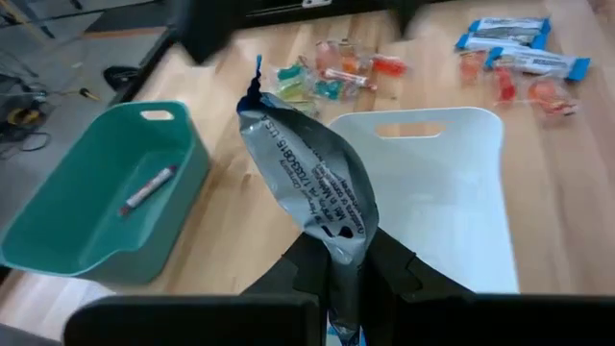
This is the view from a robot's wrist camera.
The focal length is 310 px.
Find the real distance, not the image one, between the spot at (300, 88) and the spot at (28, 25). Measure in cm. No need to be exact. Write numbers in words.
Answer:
four hundred eighty-eight centimetres
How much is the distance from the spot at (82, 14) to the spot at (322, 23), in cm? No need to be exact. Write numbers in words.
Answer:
four hundred thirty-three centimetres
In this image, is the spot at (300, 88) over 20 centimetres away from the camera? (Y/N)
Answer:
Y
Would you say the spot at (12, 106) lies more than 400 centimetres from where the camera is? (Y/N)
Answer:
N
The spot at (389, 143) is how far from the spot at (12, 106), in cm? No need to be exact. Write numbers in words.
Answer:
three hundred forty-seven centimetres
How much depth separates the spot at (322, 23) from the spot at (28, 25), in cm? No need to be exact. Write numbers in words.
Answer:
three hundred eleven centimetres
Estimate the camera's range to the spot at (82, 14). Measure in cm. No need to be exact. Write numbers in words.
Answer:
three hundred fifty-five centimetres
